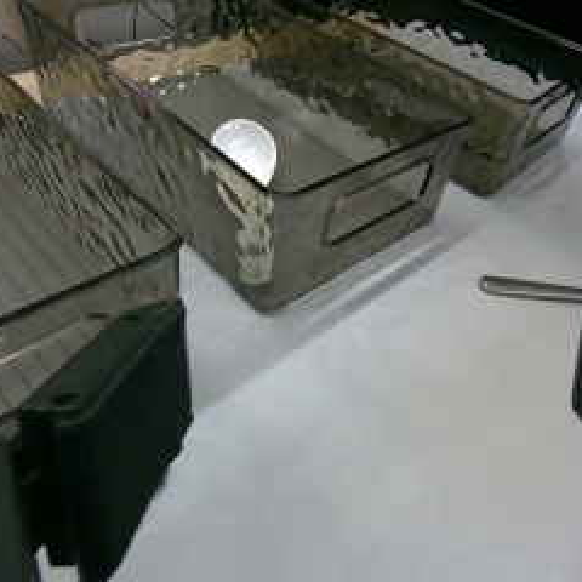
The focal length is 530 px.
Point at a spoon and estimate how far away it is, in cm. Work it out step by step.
Position in the image: (243, 139)
Edge pixels: (224, 124), (274, 165)
Span in the image = sqrt((274 - 224)^2 + (165 - 124)^2) = 65 px
True span ≈ 4.5 cm
Distance = focal length * true span / span in the image = 530 * 4.5 / 65 = 36.7 cm
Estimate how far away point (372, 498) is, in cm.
21.5
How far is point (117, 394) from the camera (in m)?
0.070
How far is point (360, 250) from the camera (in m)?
0.301
